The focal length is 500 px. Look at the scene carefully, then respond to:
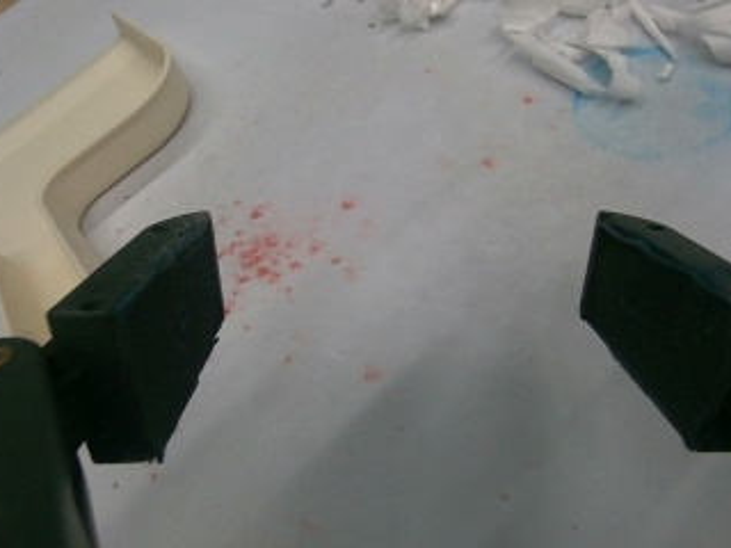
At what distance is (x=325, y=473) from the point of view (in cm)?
11.8

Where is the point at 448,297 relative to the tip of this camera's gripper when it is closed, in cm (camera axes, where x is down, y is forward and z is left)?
(1.1, 2.5, -1.5)

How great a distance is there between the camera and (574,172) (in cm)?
14.3

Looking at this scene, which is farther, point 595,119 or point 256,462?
point 595,119

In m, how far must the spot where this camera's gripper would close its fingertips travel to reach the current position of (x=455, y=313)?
0.03

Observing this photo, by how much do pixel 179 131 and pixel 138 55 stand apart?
0.07 metres

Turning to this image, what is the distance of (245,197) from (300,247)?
0.112 feet

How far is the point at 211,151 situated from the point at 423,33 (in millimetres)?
96

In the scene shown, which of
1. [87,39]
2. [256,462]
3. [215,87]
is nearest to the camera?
[256,462]

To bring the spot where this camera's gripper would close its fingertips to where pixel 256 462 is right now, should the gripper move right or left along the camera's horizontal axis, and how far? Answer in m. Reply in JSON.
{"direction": "left", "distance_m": 0.034}

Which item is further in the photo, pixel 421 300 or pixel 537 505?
pixel 421 300

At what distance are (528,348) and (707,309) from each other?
5.2cm

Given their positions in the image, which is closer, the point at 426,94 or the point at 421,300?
the point at 421,300

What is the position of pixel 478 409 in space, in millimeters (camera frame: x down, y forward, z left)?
(32, 116, -27)

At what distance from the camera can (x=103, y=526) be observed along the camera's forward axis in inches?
4.92

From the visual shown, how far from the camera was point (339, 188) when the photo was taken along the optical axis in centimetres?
16.5

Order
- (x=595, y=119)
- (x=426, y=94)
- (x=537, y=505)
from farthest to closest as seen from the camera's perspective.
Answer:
(x=426, y=94)
(x=595, y=119)
(x=537, y=505)

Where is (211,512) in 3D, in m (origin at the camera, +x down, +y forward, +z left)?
(0.058, 0.120, 0.037)

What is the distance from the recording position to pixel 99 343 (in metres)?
0.07

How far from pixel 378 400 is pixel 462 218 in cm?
5.8

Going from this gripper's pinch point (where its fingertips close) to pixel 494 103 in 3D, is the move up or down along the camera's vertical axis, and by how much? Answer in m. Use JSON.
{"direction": "up", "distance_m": 0.053}

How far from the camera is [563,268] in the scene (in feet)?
0.42

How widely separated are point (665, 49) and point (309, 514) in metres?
0.17

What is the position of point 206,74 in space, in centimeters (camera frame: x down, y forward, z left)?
(-9.0, 22.5, 7.1)

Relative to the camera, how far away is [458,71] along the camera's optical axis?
179 mm

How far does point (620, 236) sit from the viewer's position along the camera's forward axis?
0.09 metres

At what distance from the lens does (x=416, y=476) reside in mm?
112
